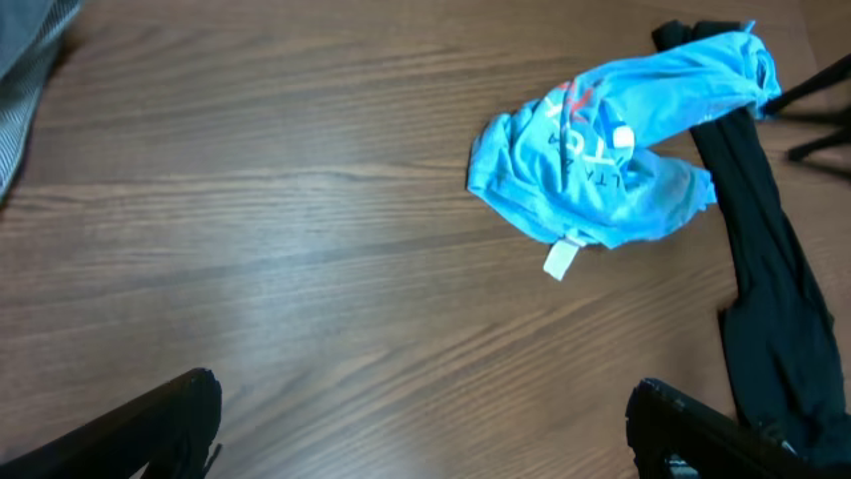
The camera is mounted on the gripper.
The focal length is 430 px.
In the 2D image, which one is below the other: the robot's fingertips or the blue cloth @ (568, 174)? The robot's fingertips.
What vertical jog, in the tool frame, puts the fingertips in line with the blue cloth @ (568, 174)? 60 millimeters down.
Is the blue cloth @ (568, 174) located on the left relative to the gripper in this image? No.
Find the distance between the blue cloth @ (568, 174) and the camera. ~433 millimeters.
